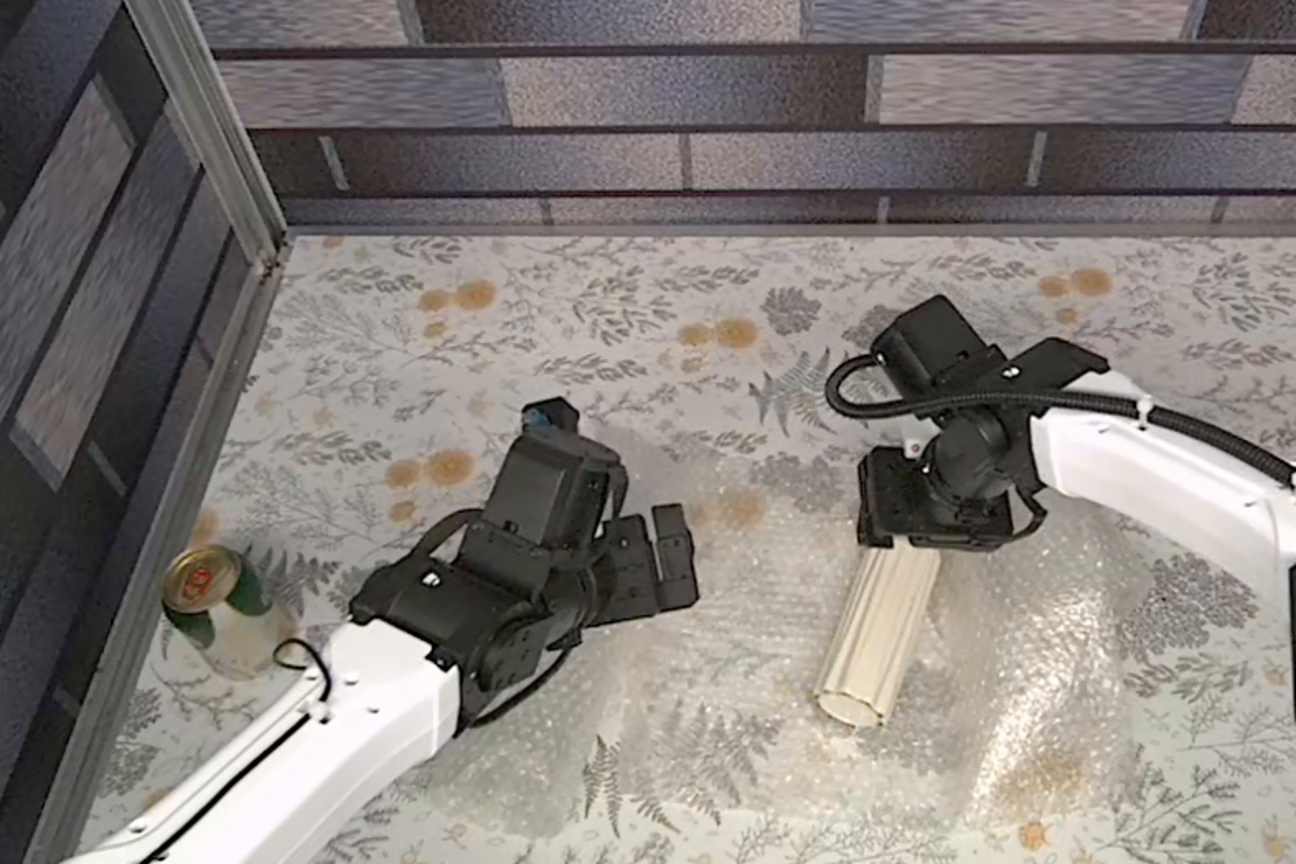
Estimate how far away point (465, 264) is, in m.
1.215
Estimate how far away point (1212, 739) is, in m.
0.901
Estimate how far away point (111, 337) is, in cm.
100.1
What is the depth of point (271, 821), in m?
0.476
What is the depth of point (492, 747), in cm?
80.1
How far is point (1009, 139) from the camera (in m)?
1.194
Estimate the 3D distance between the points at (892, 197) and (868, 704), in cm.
56.9
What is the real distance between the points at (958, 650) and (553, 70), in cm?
64.0
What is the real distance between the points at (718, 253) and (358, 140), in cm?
37.4
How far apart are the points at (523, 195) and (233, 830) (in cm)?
85.1
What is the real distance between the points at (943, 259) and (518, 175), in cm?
44.3
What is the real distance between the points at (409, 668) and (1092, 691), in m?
0.519
